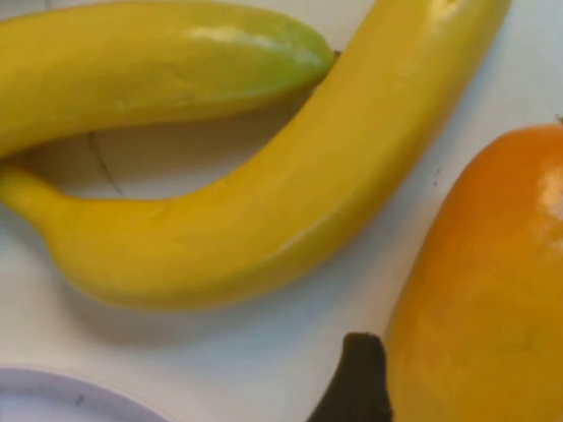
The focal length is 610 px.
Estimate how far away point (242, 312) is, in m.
0.213
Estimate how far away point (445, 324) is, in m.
0.162
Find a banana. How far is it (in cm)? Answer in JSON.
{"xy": [225, 243], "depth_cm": 17.9}
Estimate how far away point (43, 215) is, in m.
0.193
